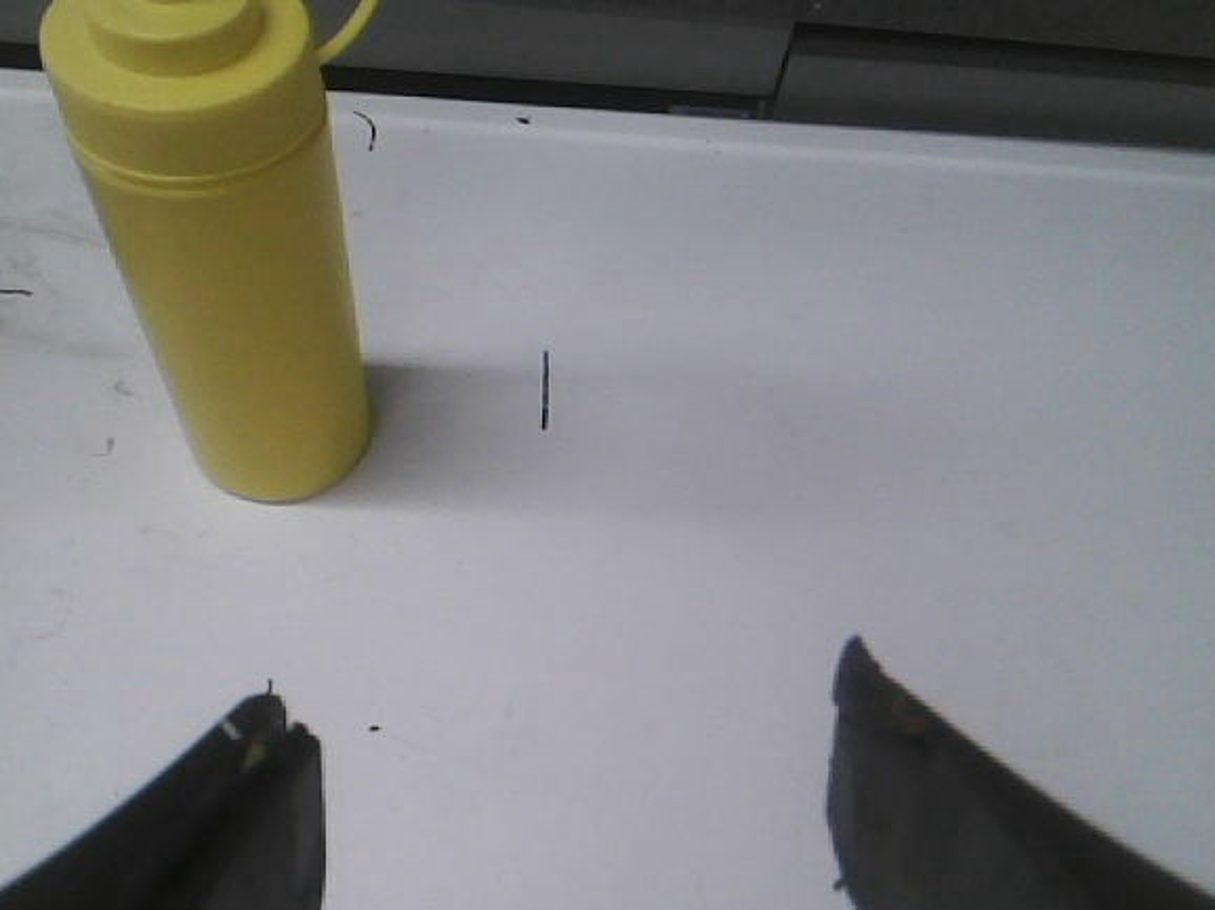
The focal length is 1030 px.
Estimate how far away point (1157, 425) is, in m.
0.409
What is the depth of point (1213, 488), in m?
0.394
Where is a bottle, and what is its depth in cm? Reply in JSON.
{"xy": [192, 99], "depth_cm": 22.7}
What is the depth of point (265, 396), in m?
0.311
